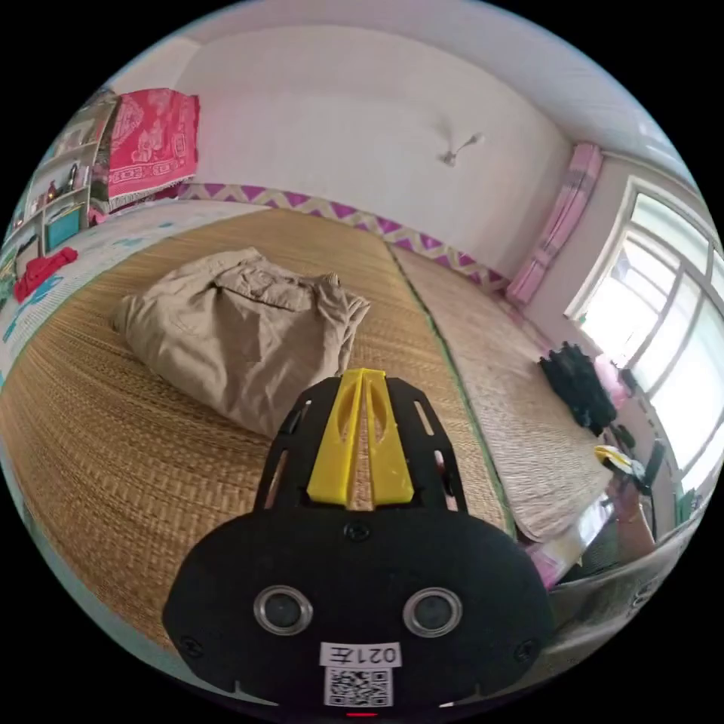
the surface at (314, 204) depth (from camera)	213 cm.
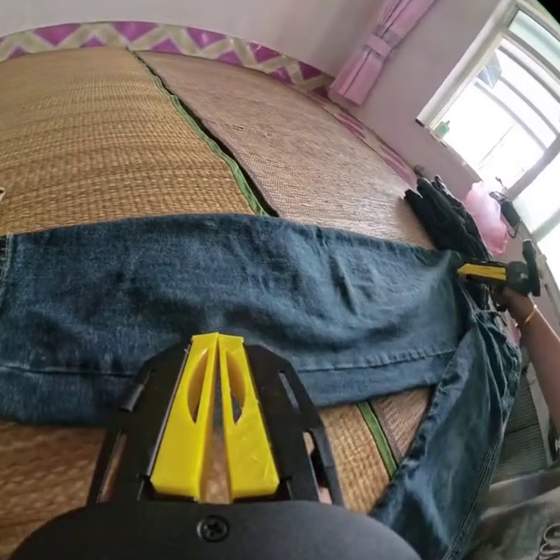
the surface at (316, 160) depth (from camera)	93 cm.
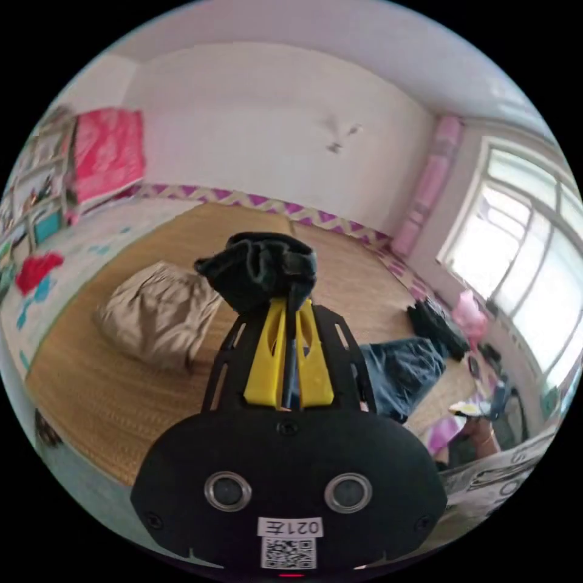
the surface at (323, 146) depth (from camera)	206 cm.
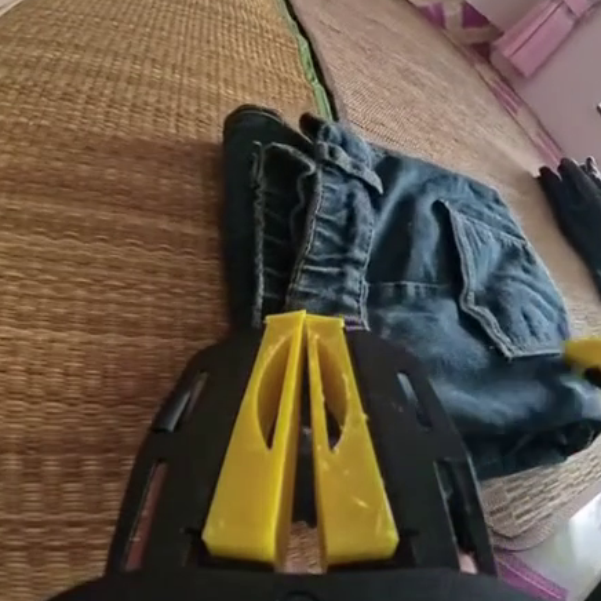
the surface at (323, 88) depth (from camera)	62 cm.
